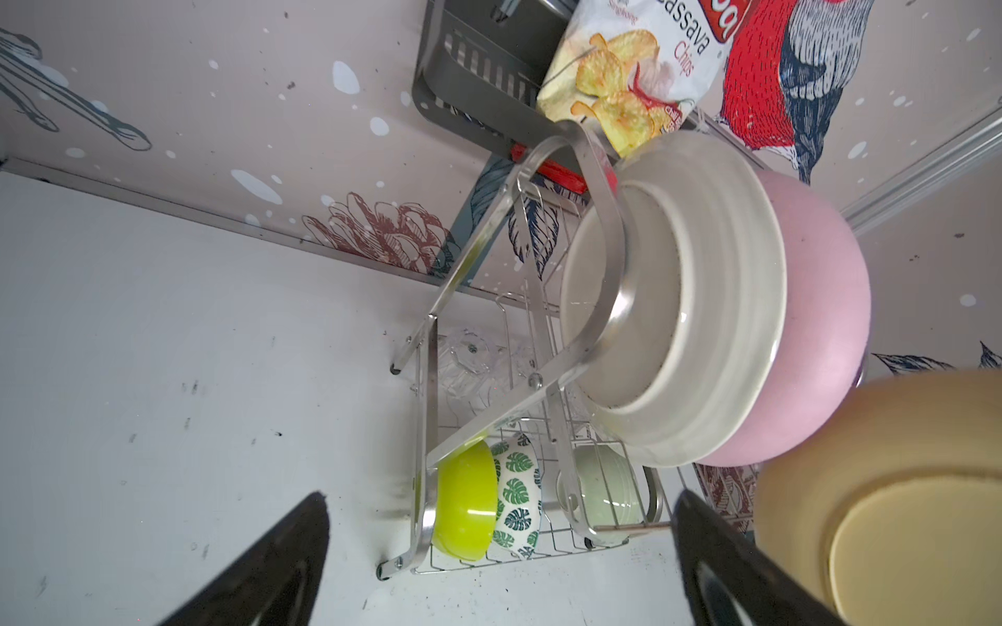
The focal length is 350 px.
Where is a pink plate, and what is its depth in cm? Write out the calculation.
Location: (826, 329)
Endpoints: (772, 457), (824, 200)
Span in the image = sqrt((824 - 772)^2 + (457 - 200)^2) = 262 px
Physical span: about 13.3 cm
Distance from the camera = focal length * physical span / span in the image = 350 * 13.3 / 262 = 17.8 cm
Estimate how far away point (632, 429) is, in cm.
20.2
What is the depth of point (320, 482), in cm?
40.0
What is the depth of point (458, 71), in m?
0.26
